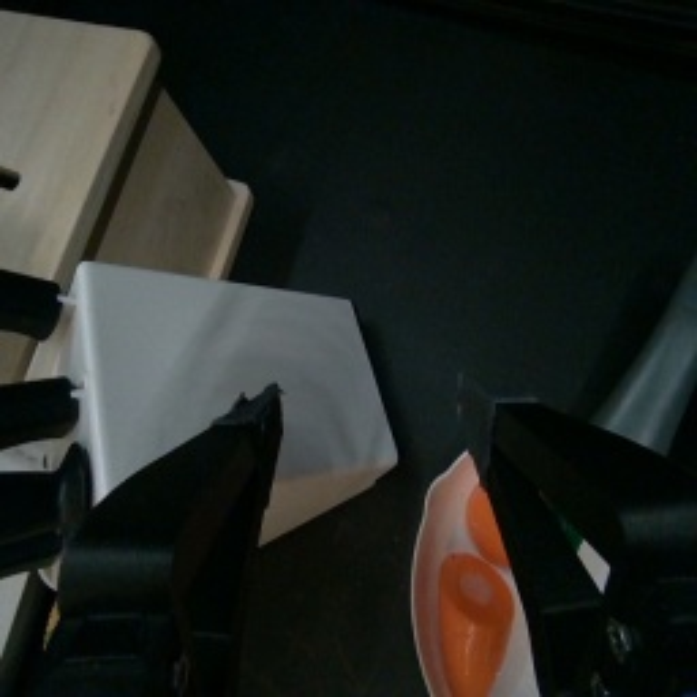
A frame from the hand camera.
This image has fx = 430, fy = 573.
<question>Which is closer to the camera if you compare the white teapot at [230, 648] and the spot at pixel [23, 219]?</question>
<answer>This photo doesn't show any white teapot.</answer>
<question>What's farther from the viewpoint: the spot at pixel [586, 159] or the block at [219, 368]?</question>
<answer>The spot at pixel [586, 159] sits farther back.</answer>
